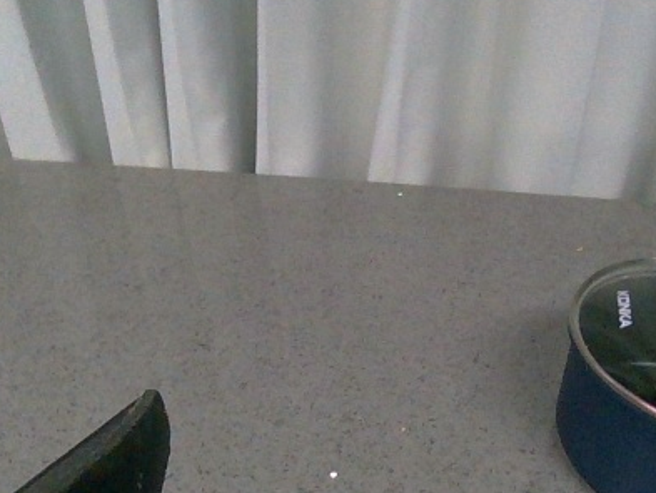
whether the pot is farther from the viewer than the spot at 638,296
True or false?
false
The spot at 486,166 is how far from the camera?
29.2 in
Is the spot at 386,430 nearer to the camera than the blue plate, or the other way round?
no blue plate in this image
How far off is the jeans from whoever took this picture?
not in the image
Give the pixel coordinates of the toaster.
no toaster in view
